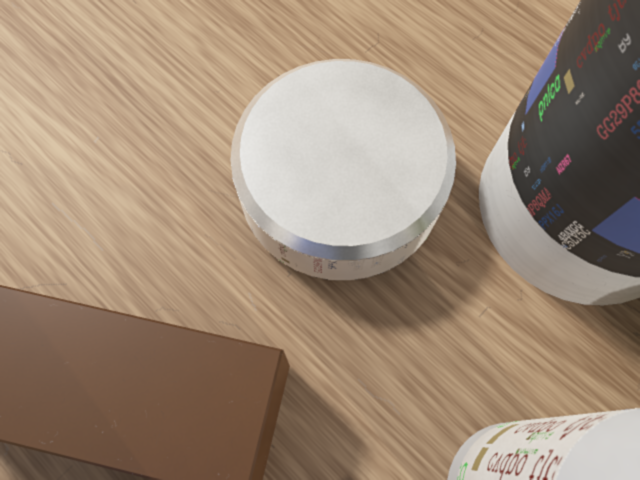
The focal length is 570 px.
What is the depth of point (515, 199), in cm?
20.5
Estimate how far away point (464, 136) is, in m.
0.254
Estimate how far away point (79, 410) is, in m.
0.174
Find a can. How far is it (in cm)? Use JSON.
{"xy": [342, 168], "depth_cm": 21.0}
